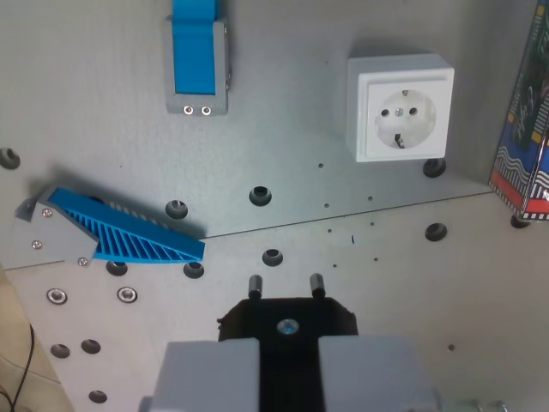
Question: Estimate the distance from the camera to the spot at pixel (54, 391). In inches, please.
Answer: 72.4

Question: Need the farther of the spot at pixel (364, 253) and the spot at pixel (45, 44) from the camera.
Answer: spot at pixel (364, 253)

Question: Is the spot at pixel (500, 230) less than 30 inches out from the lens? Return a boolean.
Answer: true

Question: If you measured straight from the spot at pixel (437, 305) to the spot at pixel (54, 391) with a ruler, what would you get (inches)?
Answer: 68.2

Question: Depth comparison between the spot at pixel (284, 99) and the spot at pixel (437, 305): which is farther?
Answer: spot at pixel (437, 305)

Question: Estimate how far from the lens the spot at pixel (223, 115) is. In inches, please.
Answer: 15.5

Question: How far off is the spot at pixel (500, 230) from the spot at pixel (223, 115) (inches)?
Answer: 10.0

